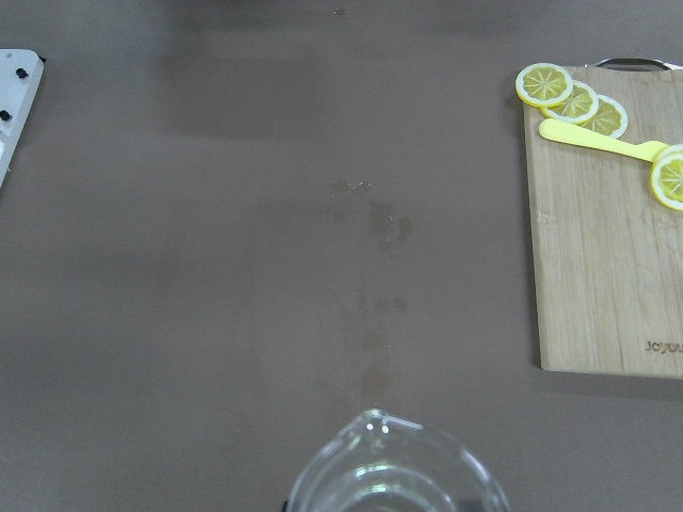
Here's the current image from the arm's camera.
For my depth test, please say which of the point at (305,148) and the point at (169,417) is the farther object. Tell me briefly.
The point at (305,148) is deeper.

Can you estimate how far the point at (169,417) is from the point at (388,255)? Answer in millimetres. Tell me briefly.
I'd say 253 mm.

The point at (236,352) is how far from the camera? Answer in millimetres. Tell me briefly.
Somewhere near 462 mm.

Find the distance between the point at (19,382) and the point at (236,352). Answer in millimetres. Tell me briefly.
It's about 207 mm.

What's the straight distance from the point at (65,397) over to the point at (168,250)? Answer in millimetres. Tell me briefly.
I'd say 165 mm.

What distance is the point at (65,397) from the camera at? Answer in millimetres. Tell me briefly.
Close to 456 mm.

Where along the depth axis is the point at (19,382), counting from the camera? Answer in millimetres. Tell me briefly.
Roughly 464 mm.

